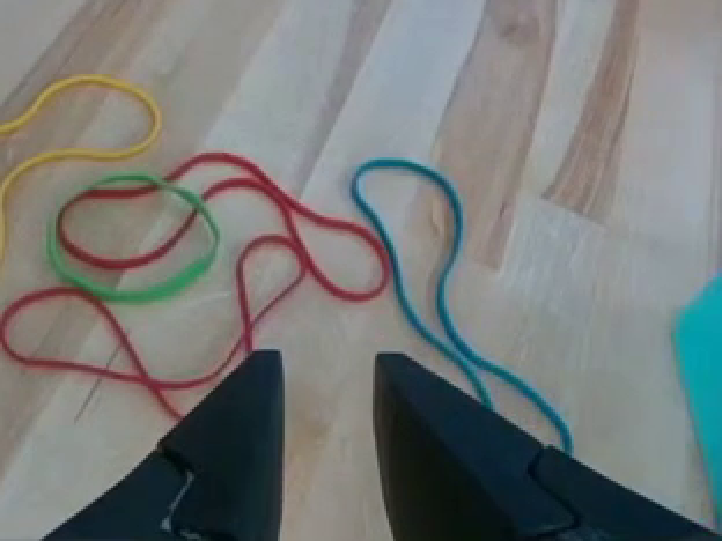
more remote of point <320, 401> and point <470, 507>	Point <320, 401>
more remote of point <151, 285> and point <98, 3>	Point <98, 3>
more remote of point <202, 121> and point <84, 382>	Point <202, 121>
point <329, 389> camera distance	26.8 centimeters
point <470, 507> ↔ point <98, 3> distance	31.4 centimeters
